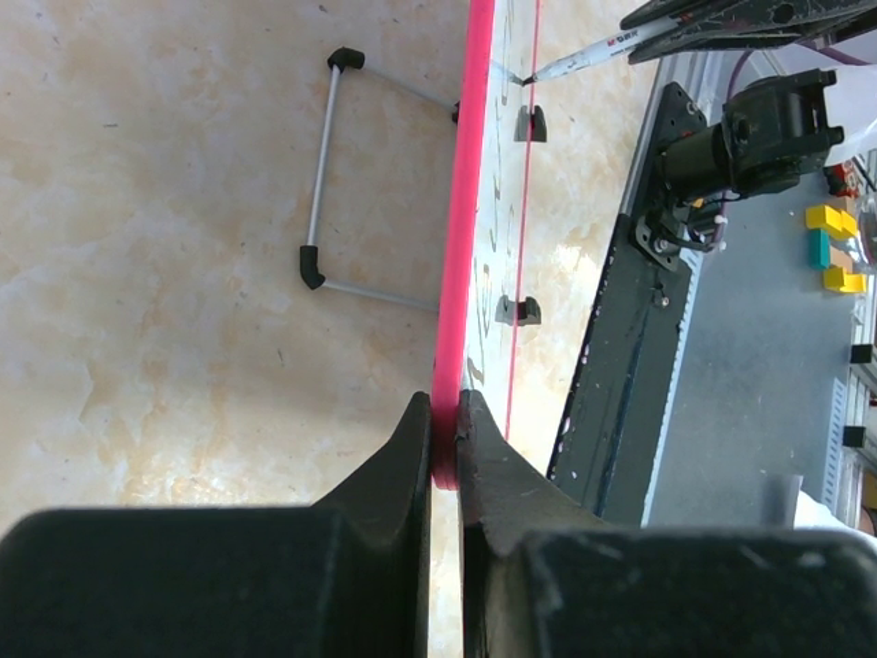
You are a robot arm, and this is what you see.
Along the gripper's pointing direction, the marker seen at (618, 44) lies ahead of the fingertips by 21.9 centimeters.
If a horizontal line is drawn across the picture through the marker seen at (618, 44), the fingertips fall below it.
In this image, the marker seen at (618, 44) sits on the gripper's right.
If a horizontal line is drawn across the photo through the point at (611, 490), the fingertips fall above it.
